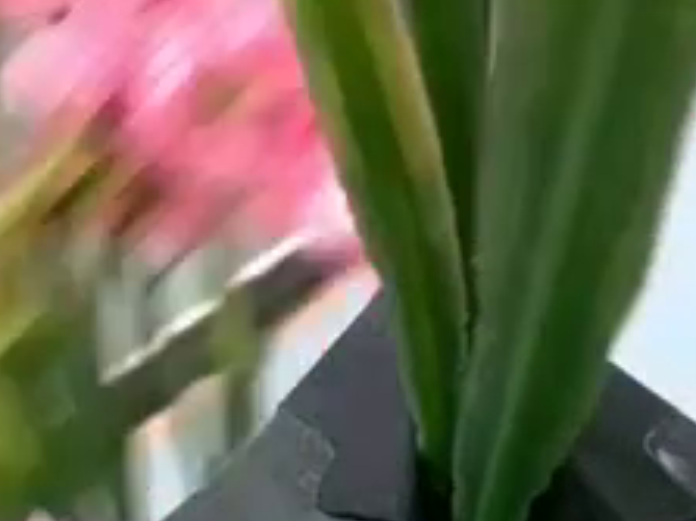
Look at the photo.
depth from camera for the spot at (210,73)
About 15.2 cm

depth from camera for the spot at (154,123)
About 15.3 cm

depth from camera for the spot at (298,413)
About 7.7 cm

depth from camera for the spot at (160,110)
About 15.2 cm

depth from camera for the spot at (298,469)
About 6.8 cm

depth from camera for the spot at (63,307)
About 15.5 cm

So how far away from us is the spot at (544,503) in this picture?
About 7.3 cm

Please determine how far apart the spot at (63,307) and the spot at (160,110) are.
About 3.3 cm

